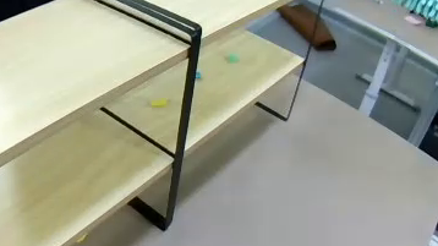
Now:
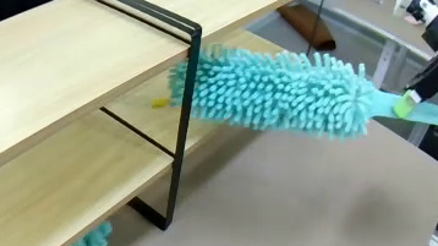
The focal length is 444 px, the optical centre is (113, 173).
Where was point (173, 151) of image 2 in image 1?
[173, 151]
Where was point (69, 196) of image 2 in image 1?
[69, 196]
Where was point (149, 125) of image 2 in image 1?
[149, 125]
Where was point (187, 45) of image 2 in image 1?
[187, 46]
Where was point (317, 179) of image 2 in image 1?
[317, 179]
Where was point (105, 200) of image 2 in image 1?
[105, 200]
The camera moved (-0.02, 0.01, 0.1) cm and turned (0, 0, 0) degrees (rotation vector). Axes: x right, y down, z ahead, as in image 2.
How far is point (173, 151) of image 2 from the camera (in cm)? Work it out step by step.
Match in image 1: (173, 151)
Lens distortion: small
Corrected for the turn = (173, 151) rotated by (0, 0, 0) degrees = (173, 151)
Parallax in x = 173 − 173 = 0 px, too small to triangulate
Depth ≈ 61.6 cm
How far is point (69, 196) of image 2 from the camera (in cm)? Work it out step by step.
Match in image 1: (69, 196)
Lens distortion: small
Corrected for the turn = (69, 196) rotated by (0, 0, 0) degrees = (69, 196)
Parallax in x = 69 − 69 = 0 px, too small to triangulate
Depth ≈ 55.7 cm
